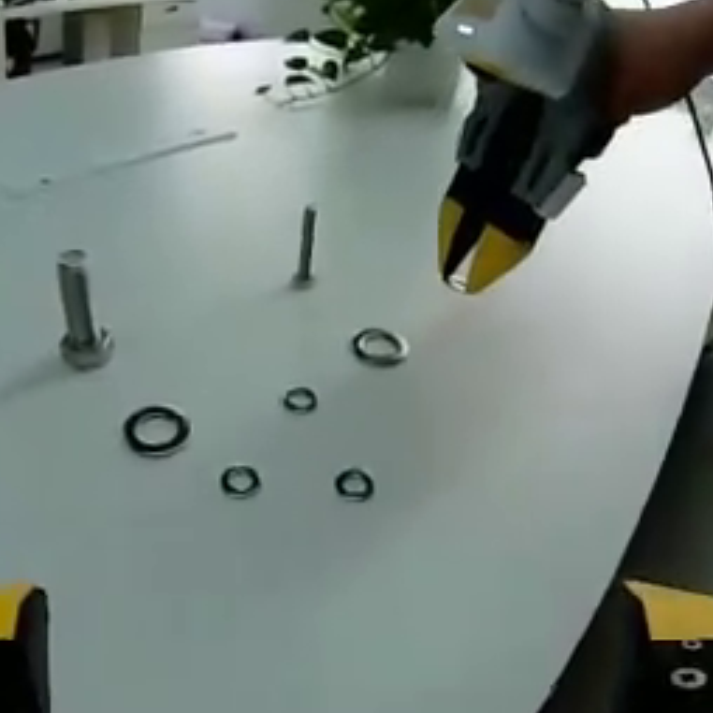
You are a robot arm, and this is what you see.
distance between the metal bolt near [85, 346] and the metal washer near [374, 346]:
17.6 centimeters.
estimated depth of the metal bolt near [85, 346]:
32.4 centimeters.
